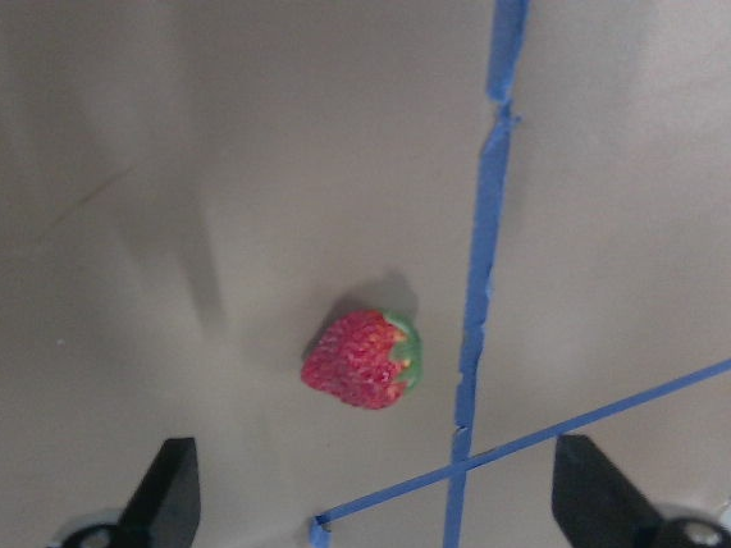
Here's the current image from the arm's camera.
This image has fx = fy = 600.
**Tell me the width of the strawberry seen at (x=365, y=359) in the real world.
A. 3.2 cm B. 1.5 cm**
A.

